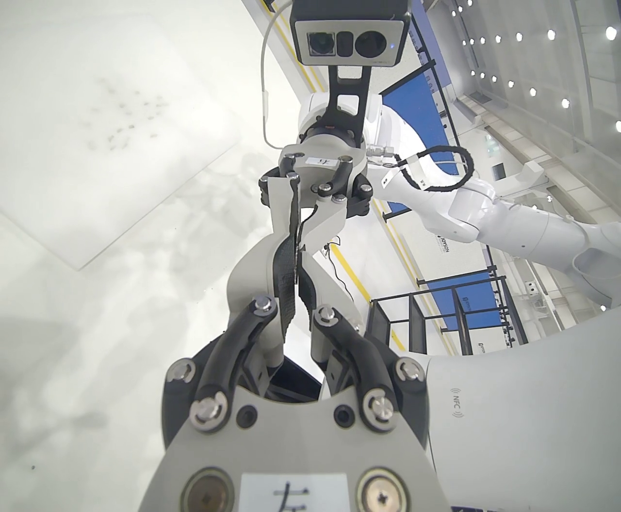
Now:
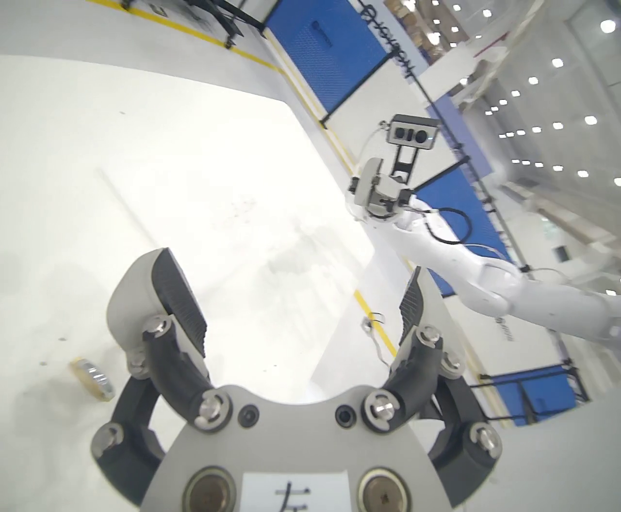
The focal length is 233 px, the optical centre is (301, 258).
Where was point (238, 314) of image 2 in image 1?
[162, 280]
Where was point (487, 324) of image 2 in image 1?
[428, 237]
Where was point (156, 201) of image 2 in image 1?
out of view
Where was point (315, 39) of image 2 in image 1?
out of view
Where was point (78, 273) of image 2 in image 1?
out of view
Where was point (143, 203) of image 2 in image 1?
out of view
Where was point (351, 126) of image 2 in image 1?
hidden
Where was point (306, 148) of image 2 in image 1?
[242, 26]
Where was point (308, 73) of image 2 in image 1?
out of view
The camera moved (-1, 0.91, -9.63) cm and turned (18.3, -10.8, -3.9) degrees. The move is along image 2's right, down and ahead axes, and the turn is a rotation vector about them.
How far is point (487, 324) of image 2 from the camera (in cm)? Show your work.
Match in image 1: (428, 237)
Lens distortion: too large to triangulate
Depth ≈ 345.9 cm
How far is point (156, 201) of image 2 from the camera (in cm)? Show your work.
Match in image 1: out of view, so can't triangulate
Depth ≈ 30.6 cm
